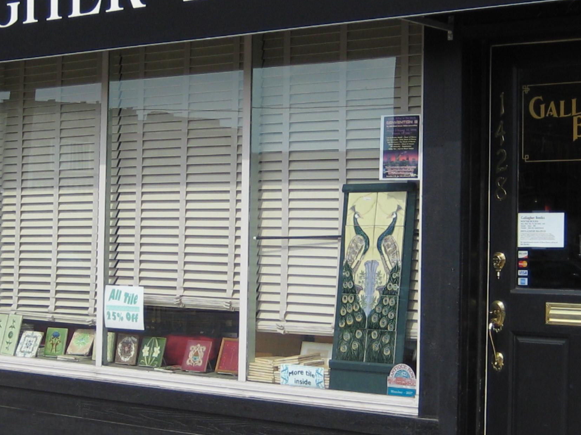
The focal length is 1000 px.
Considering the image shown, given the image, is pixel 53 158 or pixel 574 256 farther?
pixel 53 158

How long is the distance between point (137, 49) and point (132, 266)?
1.40 m

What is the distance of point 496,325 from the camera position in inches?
206

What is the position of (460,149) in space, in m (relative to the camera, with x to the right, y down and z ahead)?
(0.86, -0.35, 5.12)

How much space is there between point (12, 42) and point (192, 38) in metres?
1.40

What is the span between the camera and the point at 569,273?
5.05m

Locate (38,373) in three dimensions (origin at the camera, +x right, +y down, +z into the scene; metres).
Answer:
(-1.66, 1.03, 6.54)

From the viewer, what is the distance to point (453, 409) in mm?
5114

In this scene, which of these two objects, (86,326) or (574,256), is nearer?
(574,256)

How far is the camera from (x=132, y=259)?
21.0ft

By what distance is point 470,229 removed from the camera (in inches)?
204

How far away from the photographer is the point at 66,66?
6.73 m

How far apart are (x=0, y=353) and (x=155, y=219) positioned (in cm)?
160

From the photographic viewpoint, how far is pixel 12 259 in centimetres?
697

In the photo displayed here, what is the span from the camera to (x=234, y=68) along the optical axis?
19.8ft

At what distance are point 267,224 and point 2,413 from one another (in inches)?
92.3

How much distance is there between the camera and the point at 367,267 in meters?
5.60

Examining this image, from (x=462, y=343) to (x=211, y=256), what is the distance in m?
1.72

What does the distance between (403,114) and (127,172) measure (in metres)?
1.96

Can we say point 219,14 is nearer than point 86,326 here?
Yes

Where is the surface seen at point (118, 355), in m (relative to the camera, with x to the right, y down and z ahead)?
(-1.11, 0.89, 6.41)
